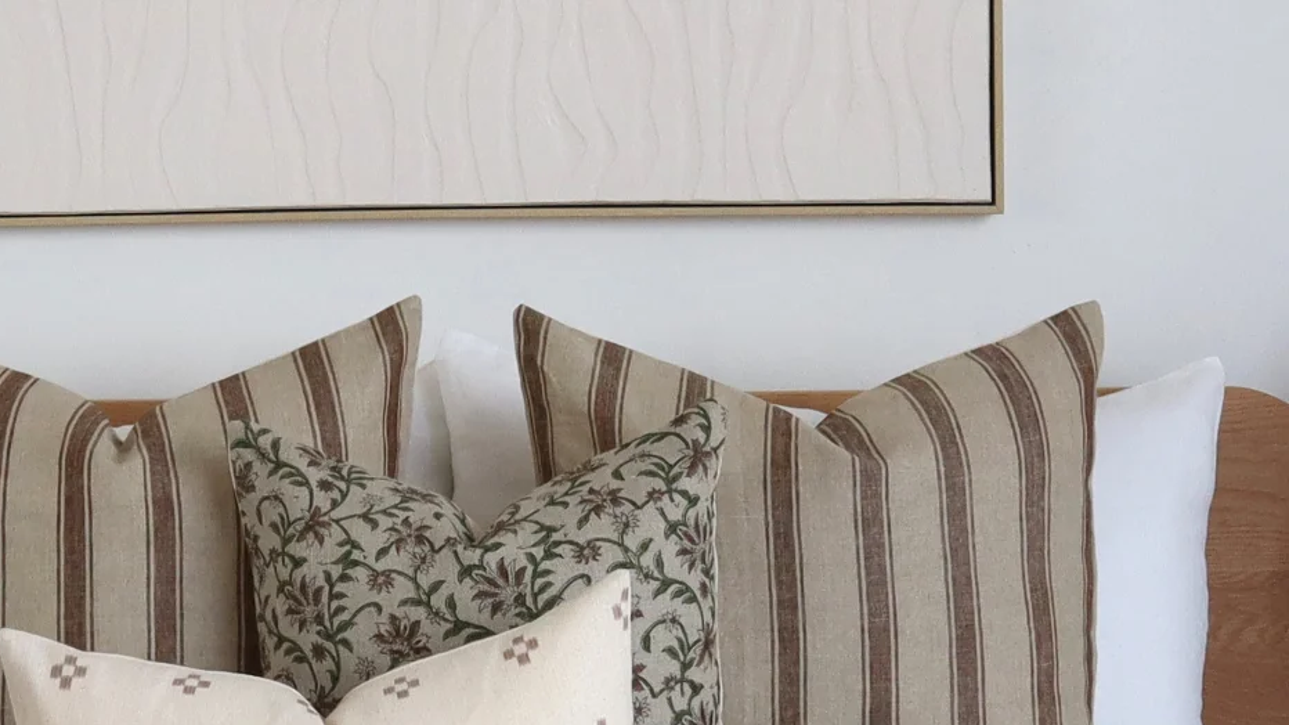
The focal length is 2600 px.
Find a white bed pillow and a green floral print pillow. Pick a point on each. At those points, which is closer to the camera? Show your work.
White bed pillow: at (1126, 558), depth ≈ 258.4 cm
Green floral print pillow: at (502, 579), depth ≈ 229.5 cm
Compare the depths: 229.5 < 258.4
Answer: green floral print pillow
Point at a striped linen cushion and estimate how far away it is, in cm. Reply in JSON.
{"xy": [891, 603], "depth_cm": 240.4}
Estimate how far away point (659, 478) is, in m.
2.330
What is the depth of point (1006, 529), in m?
2.416
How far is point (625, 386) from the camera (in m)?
2.484
